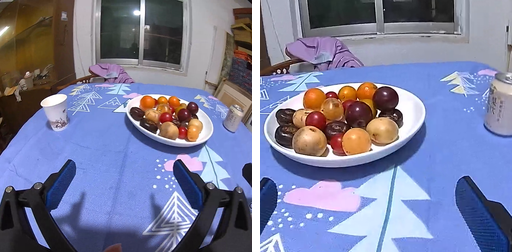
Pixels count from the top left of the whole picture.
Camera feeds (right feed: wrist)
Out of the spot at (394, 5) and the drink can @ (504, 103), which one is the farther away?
spot at (394, 5)
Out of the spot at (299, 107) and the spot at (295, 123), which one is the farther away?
spot at (299, 107)
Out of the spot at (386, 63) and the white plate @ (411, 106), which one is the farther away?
spot at (386, 63)
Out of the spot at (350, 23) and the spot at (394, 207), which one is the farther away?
spot at (350, 23)
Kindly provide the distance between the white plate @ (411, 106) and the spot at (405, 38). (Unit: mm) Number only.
1140
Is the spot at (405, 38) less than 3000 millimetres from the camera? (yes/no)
Yes.
